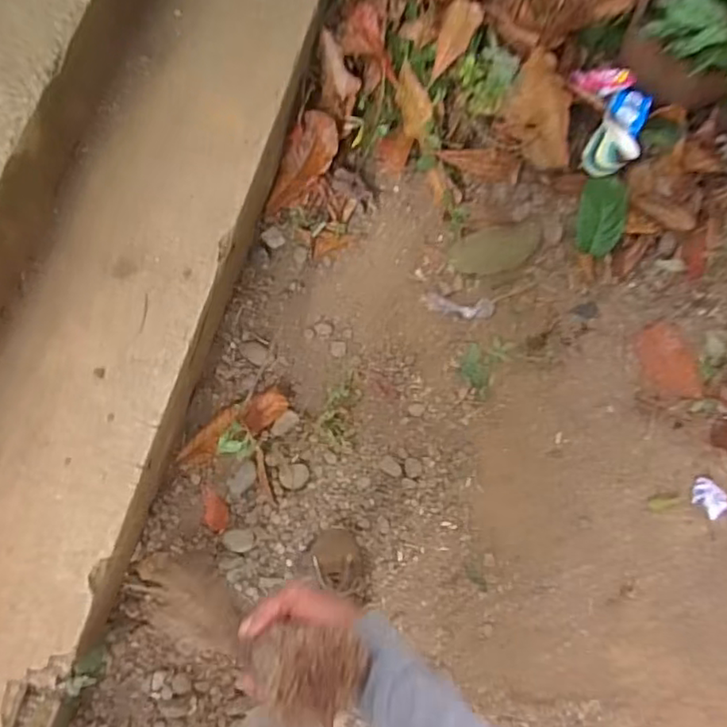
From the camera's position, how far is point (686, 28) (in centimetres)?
105.0

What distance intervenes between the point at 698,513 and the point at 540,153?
0.803m

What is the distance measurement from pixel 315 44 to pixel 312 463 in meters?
0.845

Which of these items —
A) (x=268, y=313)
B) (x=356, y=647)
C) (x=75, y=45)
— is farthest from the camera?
(x=268, y=313)

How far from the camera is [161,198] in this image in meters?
1.093

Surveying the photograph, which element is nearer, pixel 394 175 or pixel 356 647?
pixel 356 647

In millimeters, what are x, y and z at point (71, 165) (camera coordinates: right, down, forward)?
(-502, -340, 1064)

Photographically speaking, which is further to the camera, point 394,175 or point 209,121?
point 394,175

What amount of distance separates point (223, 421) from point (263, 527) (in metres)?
0.210

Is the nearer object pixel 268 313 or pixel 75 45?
pixel 75 45

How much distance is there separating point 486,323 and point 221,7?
2.650 ft

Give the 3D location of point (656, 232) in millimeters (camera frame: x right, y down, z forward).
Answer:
(621, -277, 1313)

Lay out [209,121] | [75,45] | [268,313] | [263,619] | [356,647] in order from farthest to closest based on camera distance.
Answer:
1. [268,313]
2. [209,121]
3. [75,45]
4. [263,619]
5. [356,647]

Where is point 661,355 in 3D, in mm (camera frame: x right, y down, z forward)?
(637, -16, 1326)

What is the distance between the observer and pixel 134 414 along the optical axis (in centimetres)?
100.8

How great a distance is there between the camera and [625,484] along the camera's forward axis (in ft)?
4.111

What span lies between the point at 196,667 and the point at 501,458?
2.242 feet

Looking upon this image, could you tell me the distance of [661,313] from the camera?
1.328 metres

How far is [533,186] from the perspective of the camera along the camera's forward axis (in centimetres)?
135.0

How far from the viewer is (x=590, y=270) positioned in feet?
4.364

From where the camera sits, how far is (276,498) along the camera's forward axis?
1161 millimetres

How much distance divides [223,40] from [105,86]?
0.782ft

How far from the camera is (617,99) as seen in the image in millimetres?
1341
